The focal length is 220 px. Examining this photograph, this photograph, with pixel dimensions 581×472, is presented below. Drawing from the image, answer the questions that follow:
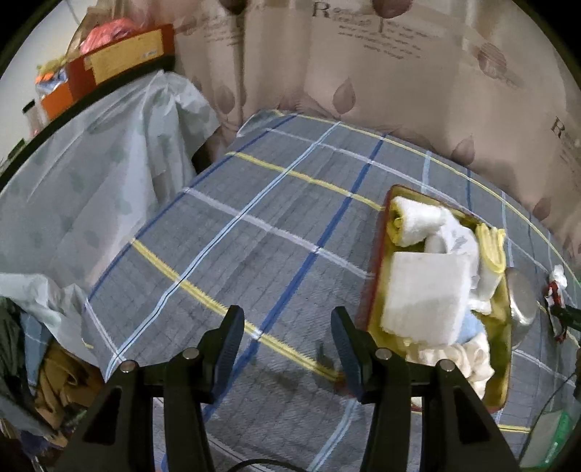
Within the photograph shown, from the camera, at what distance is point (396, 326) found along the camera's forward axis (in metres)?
0.16

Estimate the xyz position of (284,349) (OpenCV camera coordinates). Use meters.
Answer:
(-0.002, 0.087, 0.181)

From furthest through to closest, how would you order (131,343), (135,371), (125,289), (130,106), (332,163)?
1. (130,106)
2. (332,163)
3. (125,289)
4. (131,343)
5. (135,371)

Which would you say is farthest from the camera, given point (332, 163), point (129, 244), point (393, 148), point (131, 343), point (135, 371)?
point (393, 148)

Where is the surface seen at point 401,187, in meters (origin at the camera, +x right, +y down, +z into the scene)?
(0.139, -0.076, 0.239)

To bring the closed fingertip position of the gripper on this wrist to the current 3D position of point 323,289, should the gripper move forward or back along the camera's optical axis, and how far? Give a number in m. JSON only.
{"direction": "forward", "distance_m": 0.085}

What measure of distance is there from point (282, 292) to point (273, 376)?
0.08 m

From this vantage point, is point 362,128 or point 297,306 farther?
point 362,128

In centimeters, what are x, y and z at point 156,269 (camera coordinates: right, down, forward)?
(-14.9, 2.2, 22.4)

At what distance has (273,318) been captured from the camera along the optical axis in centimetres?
19.7

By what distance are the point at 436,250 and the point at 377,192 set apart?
0.14 metres

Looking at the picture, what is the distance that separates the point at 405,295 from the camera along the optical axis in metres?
0.16

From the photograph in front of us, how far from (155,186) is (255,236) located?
0.57m

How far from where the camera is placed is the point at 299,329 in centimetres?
19.2

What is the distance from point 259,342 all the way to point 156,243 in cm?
17.5

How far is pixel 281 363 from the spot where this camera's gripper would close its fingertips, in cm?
7.6

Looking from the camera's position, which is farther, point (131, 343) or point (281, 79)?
point (281, 79)

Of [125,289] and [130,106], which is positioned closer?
[125,289]

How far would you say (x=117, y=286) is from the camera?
8.17 inches

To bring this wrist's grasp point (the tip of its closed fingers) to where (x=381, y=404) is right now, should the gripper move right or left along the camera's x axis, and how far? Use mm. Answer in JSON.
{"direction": "right", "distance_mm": 28}

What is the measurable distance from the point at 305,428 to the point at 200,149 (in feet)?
2.92

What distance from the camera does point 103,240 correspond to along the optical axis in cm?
51.2

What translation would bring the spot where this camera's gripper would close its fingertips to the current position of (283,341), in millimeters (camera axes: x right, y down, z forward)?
(-3, 46, 55)

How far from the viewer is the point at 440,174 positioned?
33.9 cm

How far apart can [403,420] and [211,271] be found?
21.6cm

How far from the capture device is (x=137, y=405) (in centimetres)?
4.8

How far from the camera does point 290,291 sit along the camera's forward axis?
0.703ft
